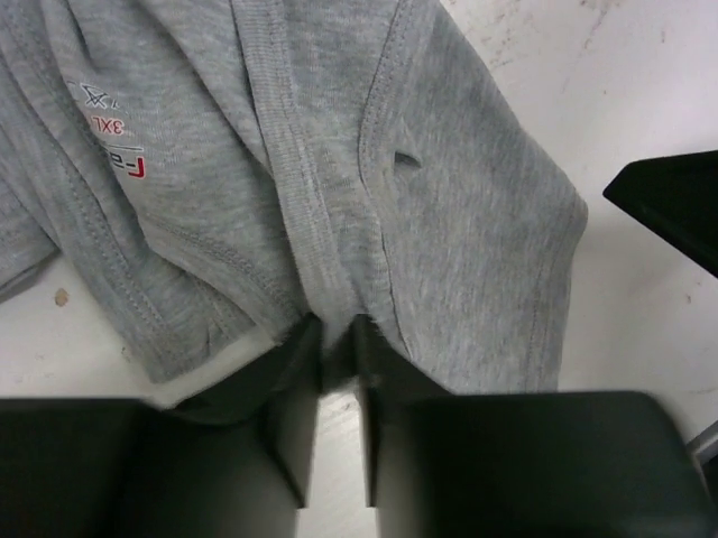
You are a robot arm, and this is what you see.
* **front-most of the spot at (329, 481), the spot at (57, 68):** The spot at (57, 68)
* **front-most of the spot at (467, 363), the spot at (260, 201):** The spot at (260, 201)
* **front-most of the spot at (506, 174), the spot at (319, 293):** The spot at (319, 293)
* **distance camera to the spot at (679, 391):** 0.231 m
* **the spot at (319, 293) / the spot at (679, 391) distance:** 0.214 m
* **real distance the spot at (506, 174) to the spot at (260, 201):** 0.103 m
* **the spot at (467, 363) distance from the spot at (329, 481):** 0.076 m
